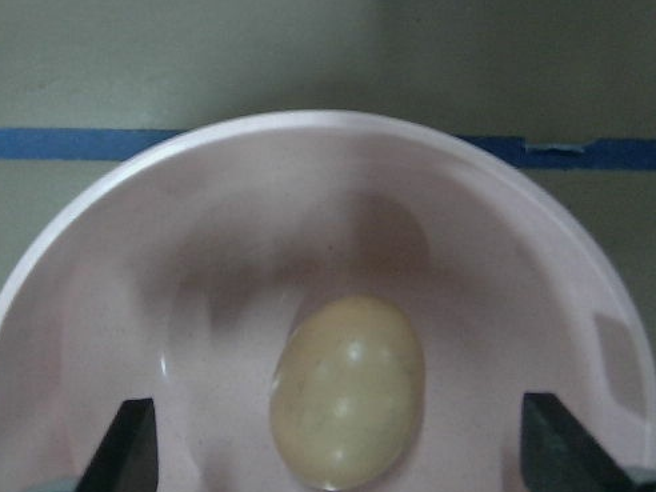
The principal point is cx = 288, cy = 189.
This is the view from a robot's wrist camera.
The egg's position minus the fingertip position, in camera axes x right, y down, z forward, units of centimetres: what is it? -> (0.5, -0.8, 0.5)
